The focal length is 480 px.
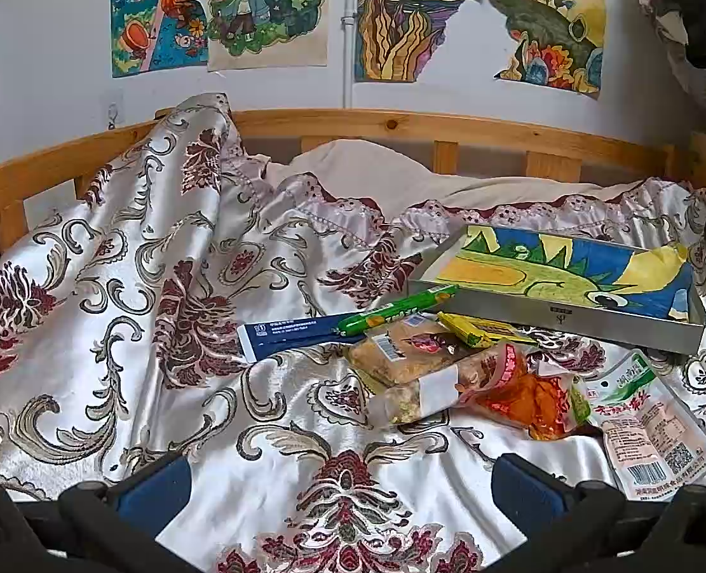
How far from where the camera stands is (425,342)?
0.41 m

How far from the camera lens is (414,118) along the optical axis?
2.884 feet

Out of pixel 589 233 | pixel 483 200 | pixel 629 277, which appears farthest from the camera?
pixel 483 200

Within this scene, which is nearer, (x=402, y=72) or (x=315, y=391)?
(x=315, y=391)

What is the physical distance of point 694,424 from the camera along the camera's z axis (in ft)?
0.95

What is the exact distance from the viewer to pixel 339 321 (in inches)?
18.72

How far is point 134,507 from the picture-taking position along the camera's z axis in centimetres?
9.3

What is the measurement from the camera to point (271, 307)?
481 millimetres

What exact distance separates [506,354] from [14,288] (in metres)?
0.42

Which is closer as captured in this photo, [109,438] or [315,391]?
[109,438]

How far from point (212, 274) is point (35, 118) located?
884 millimetres

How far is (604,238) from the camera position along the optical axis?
0.71m

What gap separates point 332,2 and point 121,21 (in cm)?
49.3

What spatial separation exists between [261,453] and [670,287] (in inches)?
22.26

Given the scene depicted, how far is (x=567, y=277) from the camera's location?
617 millimetres

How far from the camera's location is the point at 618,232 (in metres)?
0.72

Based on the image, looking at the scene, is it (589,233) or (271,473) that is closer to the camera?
(271,473)

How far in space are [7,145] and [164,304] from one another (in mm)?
1097

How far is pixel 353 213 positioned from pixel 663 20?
72.1 centimetres

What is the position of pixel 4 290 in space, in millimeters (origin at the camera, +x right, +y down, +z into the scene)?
(-295, -6, 322)

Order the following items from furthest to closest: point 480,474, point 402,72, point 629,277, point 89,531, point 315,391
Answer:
point 402,72, point 629,277, point 315,391, point 480,474, point 89,531

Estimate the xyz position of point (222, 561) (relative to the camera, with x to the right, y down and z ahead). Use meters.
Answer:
(-0.077, 0.158, 0.233)

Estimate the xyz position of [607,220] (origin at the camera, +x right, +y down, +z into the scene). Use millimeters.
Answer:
(451, -129, 749)
